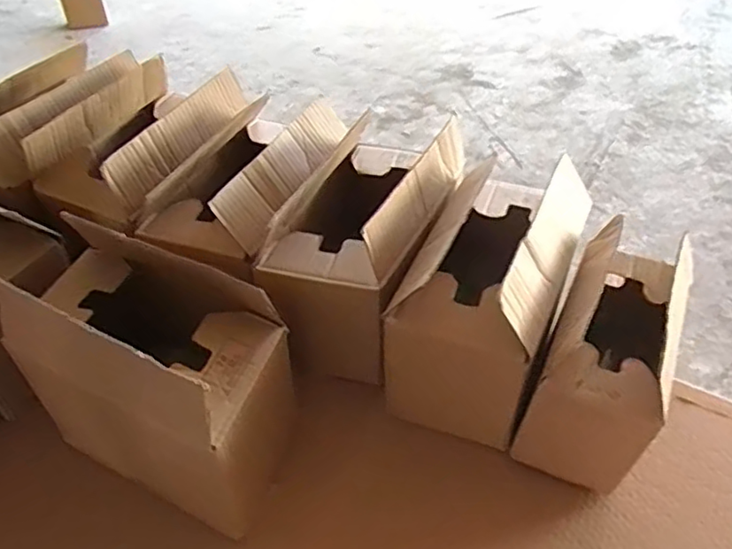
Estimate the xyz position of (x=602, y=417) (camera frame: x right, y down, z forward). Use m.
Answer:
(0.198, 0.120, 0.518)

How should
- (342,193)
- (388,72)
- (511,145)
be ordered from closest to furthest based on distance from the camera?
(342,193) → (511,145) → (388,72)

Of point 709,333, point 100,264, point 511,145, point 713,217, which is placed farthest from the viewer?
point 511,145

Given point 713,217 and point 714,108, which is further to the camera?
point 714,108

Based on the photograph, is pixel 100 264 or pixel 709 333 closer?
pixel 100 264

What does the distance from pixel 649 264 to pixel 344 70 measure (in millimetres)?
2203

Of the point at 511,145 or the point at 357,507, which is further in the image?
the point at 511,145

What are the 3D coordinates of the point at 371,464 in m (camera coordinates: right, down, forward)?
(0.005, 0.192, 0.623)

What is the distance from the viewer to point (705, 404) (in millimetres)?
662

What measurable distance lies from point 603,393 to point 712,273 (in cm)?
163.7

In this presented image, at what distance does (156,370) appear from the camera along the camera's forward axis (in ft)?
1.47

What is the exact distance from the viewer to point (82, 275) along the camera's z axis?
58.6cm

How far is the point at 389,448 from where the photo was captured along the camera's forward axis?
2.084 ft

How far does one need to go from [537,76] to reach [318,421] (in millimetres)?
2454

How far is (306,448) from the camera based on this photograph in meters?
0.63

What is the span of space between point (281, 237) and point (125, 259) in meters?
0.15

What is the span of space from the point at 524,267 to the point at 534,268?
0.049ft

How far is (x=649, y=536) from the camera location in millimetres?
568

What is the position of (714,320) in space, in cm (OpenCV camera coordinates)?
(98.9, 12.9, 175.1)

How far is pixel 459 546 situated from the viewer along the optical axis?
0.56 m

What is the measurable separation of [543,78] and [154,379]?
262.5 centimetres

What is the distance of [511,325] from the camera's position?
50.0 cm

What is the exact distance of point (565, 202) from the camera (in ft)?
1.97
